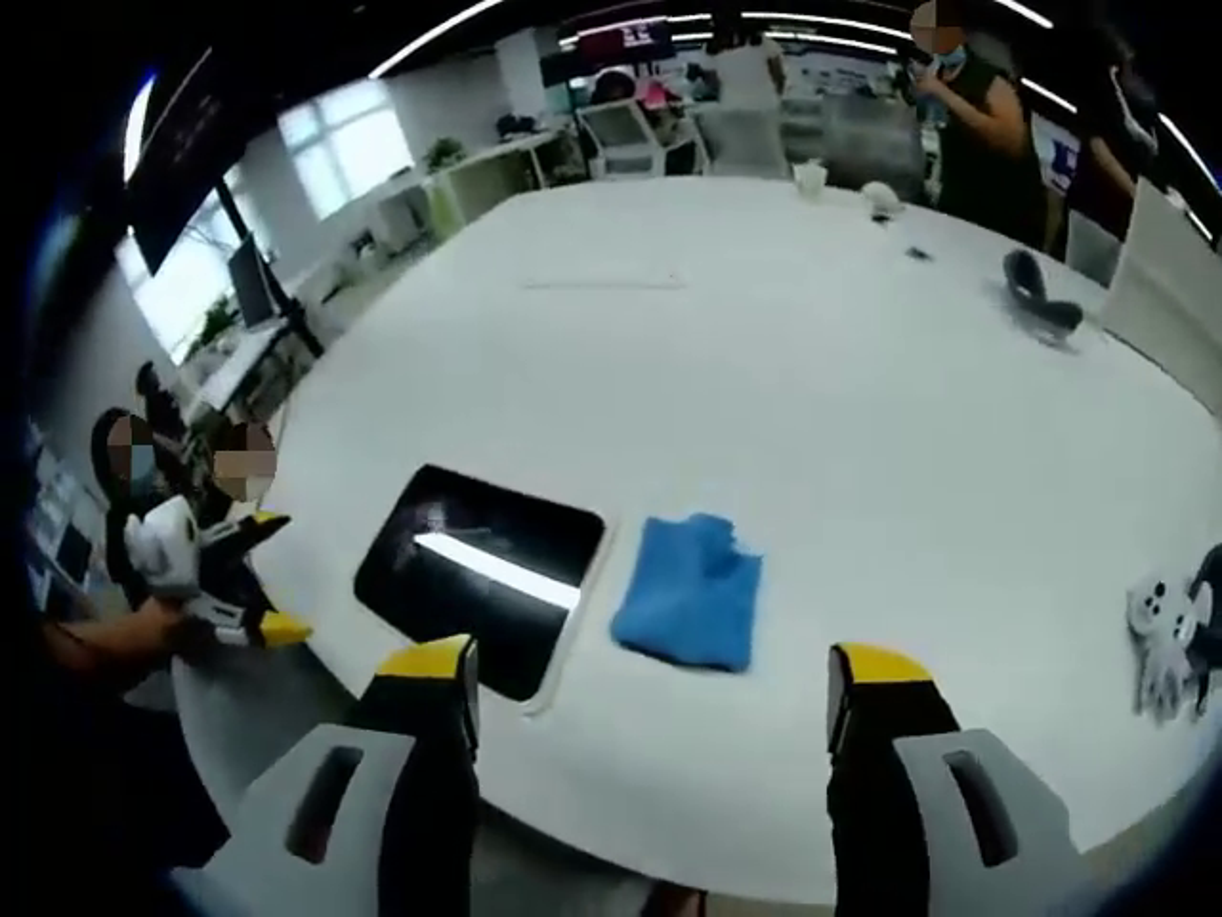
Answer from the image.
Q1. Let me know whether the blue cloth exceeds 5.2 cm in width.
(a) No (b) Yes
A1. b

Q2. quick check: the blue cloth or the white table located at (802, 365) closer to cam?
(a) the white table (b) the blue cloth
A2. b

